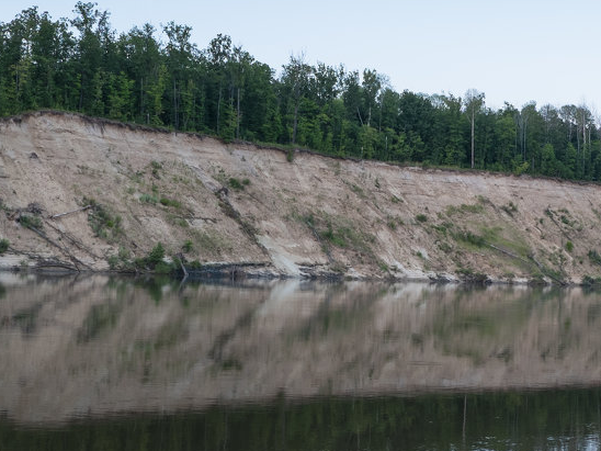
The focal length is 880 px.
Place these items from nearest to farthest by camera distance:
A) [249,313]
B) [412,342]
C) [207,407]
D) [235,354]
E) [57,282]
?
[207,407] → [235,354] → [412,342] → [249,313] → [57,282]

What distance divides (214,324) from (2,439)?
20590 millimetres

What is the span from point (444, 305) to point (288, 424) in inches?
1486

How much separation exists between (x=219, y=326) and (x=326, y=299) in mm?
20606

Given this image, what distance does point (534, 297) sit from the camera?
222 ft

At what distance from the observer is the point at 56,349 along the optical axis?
25.1m

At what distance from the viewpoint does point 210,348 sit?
27493 mm

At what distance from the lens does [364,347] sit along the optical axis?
1180 inches

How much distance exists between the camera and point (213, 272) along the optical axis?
75363 millimetres

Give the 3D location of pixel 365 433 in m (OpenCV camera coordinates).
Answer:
(1.25, 3.98, 16.76)

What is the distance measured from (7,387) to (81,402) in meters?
2.15

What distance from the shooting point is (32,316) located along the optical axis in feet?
111

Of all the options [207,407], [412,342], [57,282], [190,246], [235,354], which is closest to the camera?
[207,407]

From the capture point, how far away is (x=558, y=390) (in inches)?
916

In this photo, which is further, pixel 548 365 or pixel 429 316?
pixel 429 316

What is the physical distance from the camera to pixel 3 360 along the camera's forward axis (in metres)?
22.7

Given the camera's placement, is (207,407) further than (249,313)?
No

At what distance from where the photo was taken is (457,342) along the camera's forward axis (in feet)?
108

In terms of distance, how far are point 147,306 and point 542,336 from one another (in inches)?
717

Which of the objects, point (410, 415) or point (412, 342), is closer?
point (410, 415)

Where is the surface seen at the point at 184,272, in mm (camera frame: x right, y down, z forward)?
(-9651, 3947, 73450)

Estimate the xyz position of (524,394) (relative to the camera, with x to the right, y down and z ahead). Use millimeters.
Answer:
(5690, 4286, 22226)

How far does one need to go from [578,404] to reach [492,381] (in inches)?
125
